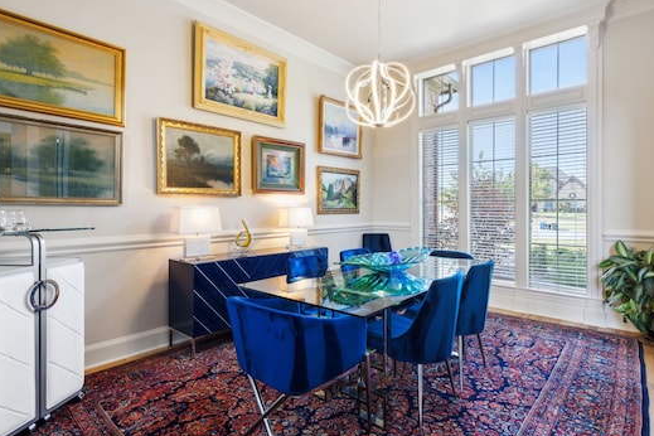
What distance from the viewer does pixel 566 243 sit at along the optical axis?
4.10 meters

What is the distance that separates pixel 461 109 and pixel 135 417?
478 centimetres

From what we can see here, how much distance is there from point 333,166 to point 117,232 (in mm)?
2879

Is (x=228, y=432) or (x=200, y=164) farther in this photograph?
(x=200, y=164)

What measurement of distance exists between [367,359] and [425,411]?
0.61 meters

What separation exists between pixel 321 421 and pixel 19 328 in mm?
1762

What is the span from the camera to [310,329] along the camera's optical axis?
1.69m

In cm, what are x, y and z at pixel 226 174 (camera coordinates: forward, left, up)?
(387, 105, 46)

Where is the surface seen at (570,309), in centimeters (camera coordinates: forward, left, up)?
(406, -272, -101)

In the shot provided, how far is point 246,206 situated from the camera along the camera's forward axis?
413 cm

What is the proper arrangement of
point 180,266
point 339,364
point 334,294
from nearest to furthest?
point 339,364 < point 334,294 < point 180,266

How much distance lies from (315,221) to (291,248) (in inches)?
33.5

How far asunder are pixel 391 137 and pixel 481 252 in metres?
2.17

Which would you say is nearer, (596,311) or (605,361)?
(605,361)

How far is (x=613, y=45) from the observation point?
12.2 feet

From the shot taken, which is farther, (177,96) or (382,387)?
(177,96)

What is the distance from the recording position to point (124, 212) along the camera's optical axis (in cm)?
320

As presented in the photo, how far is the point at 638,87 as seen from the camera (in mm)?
3581

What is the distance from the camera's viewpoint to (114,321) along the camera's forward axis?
317cm

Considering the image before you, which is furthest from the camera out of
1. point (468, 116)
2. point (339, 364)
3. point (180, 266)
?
point (468, 116)

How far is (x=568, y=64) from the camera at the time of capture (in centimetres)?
407

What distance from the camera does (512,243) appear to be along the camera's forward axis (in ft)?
14.8

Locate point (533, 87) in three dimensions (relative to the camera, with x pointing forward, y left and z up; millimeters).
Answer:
(4300, -2498, 1578)
